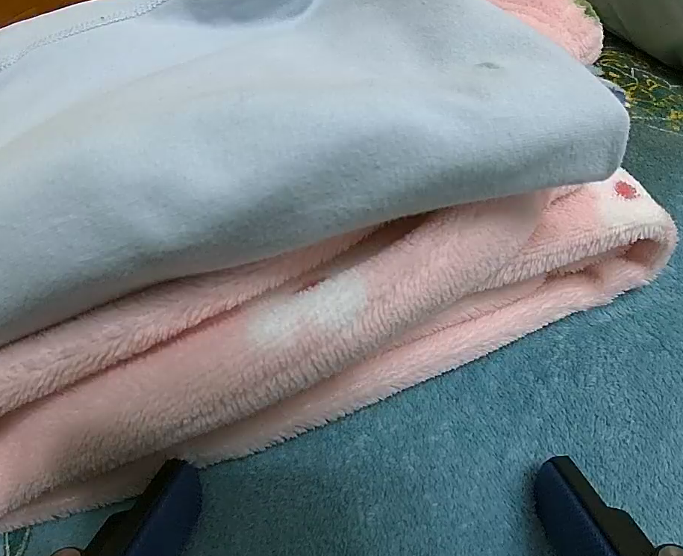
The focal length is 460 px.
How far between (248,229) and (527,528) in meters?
0.094

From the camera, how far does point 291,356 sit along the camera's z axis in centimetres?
9.0

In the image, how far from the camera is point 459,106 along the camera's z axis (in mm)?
81

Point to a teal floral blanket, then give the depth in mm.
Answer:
[514, 363], 123 mm

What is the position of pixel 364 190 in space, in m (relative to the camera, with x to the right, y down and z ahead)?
(0.004, -0.015, 0.079)

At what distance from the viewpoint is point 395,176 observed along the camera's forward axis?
3.11 inches

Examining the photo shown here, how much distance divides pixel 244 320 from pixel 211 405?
0.019 meters

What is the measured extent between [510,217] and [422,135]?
33 millimetres

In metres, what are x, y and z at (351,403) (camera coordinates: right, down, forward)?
(0.003, 0.032, 0.114)

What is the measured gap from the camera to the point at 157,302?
8.3 centimetres

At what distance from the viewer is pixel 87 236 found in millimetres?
70

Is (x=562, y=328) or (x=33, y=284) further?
(x=562, y=328)

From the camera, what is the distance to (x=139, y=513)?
0.080 metres

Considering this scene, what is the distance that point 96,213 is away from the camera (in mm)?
70

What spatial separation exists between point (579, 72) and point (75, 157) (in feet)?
0.346

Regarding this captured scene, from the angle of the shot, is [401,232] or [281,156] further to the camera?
[401,232]

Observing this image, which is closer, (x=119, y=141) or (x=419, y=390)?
(x=119, y=141)

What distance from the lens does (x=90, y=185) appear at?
70mm
